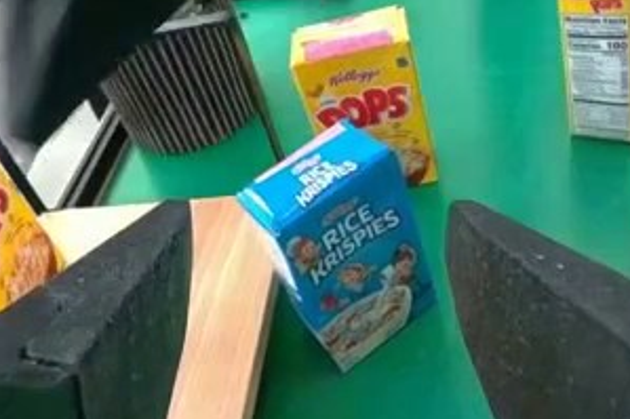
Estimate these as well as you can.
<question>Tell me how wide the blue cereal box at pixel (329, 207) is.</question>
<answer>3.0 inches</answer>
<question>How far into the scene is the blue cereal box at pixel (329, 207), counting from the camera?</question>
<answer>12.7 inches</answer>
